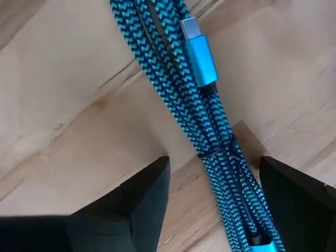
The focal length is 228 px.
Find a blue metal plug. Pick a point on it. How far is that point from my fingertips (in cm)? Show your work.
Where the fingertips would meet: pixel (219, 165), depth ≈ 10.9 cm
Blue metal plug: pixel (199, 59), depth ≈ 8.3 cm
Ahead = object depth - fingertip depth = 8.3 - 10.9 = -2.6 cm
Right of the fingertips ≈ -1.0 cm
Down from the fingertips ≈ -4.3 cm
Straight-line distance = sqrt(ahead^2 + right^2 + down^2) = sqrt((-2.6)^2 + (-1.0)^2 + (-4.3)^2) = 5.1 cm
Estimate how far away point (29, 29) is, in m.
0.086
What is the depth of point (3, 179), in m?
0.103
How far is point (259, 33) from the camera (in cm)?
9.2
